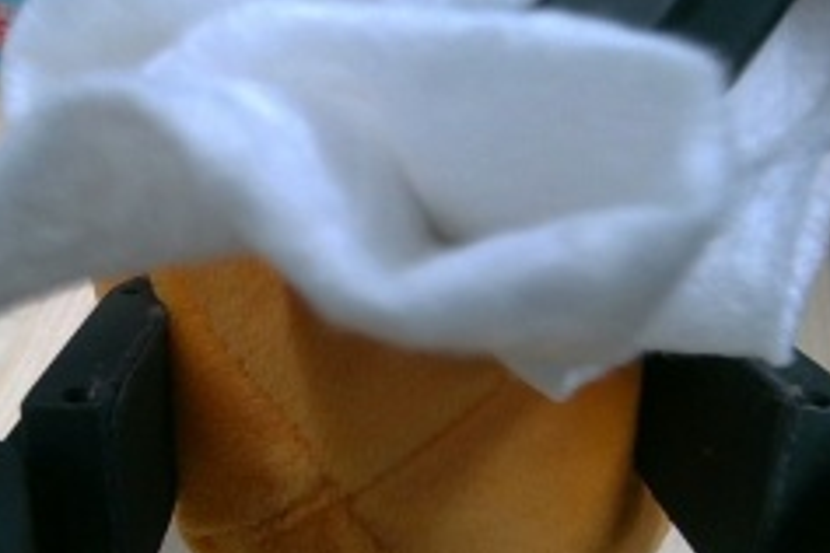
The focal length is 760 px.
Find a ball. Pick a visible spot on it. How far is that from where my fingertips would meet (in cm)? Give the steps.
Where the fingertips would meet: at (408, 313), depth ≈ 11.2 cm
Ball: at (386, 495), depth ≈ 7.9 cm
Forward = object depth - fingertip depth = 7.9 - 11.2 = -3.3 cm
Right of the fingertips ≈ -0.5 cm
Down from the fingertips ≈ 1.7 cm
Total distance = sqrt(forward^2 + right^2 + down^2) = sqrt((-3.3)^2 + (-0.5)^2 + 1.7^2) = 3.7 cm
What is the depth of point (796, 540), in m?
0.071
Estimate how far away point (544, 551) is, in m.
0.085
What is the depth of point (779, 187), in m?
0.070
